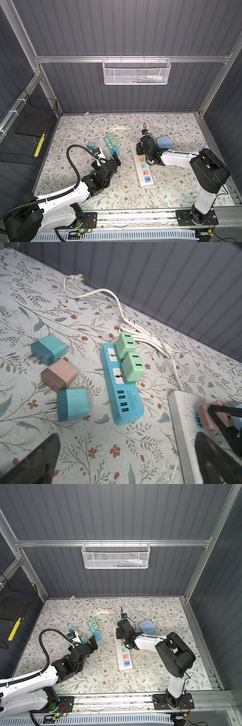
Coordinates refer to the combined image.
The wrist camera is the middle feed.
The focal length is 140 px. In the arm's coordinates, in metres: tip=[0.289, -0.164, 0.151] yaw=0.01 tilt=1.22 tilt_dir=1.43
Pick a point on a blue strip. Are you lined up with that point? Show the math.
Blue strip: at (127, 403)
Going straight down, the gripper lands at: (88, 467)
Gap right in the picture ≈ 0.049 m
Gap up in the picture ≈ 0.085 m
Picture right, in the arm's axes = (cos(yaw), sin(yaw)) = (cos(0.01), sin(0.01)) = (1.000, 0.010)
Picture up, in the arm's axes = (-sin(yaw), cos(yaw)) = (-0.010, 1.000)
Move = gap right × picture right + gap up × picture up = 0.049 × (1.000, 0.010) + 0.085 × (-0.010, 1.000) = (0.048, 0.085) m
Target = tip + move = (0.289, -0.164) + (0.048, 0.085) = (0.337, -0.079) m
Length of the move = √(0.048² + 0.085²) = 0.098 m
Lined up (within 0.02 m)? 0.098 ≥ 0.02, so no
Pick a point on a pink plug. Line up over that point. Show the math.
Pink plug: at (207, 415)
Going straight down, the gripper lands at: (88, 467)
Gap right in the picture ≈ 0.194 m
Gap up in the picture ≈ 0.072 m
Picture right, in the arm's axes = (cos(yaw), sin(yaw)) = (cos(0.01), sin(0.01)) = (1.000, 0.010)
Picture up, in the arm's axes = (-sin(yaw), cos(yaw)) = (-0.010, 1.000)
Move = gap right × picture right + gap up × picture up = 0.194 × (1.000, 0.010) + 0.072 × (-0.010, 1.000) = (0.193, 0.074) m
Target = tip + move = (0.289, -0.164) + (0.193, 0.074) = (0.482, -0.090) m
Length of the move = √(0.193² + 0.074²) = 0.207 m
Lined up to begin with (within 0.02 m)? 0.207 ≥ 0.02, so no
